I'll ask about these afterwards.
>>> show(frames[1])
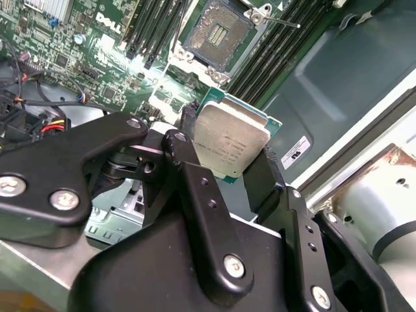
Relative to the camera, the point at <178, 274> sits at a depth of 0.06 m.
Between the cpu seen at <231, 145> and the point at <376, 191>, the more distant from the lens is the point at <376, 191>.
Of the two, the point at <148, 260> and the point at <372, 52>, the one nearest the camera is the point at <148, 260>.
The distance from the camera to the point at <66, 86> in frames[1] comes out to 0.30 m.
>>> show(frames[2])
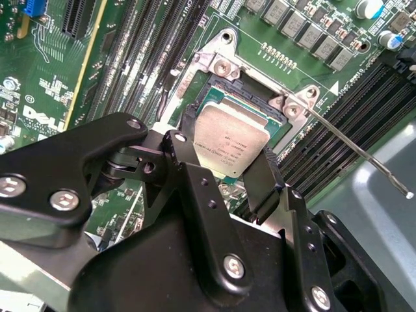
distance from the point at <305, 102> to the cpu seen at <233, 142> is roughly 0.05 m
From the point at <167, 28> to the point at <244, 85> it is 0.05 m.
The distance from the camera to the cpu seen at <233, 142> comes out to 0.14 m.
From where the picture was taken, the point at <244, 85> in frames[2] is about 0.14 m away.
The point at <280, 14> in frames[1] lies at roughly 0.26 m from the camera.
